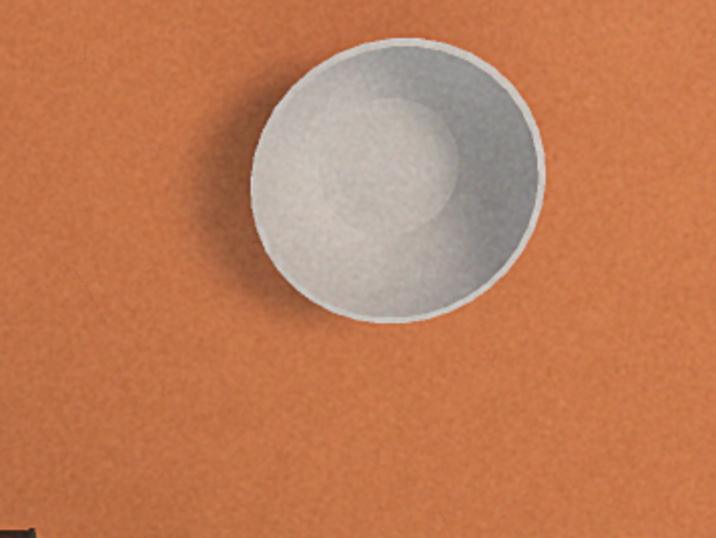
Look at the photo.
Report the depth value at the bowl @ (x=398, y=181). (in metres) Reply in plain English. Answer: Roughly 0.353 m.
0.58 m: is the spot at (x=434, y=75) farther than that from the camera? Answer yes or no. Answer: no
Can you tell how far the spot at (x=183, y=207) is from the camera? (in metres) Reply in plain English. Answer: Roughly 0.355 m from the viewpoint.
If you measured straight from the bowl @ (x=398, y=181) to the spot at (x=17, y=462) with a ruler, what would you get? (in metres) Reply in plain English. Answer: roughly 0.278 m
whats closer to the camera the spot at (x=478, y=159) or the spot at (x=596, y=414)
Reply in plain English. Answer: the spot at (x=478, y=159)
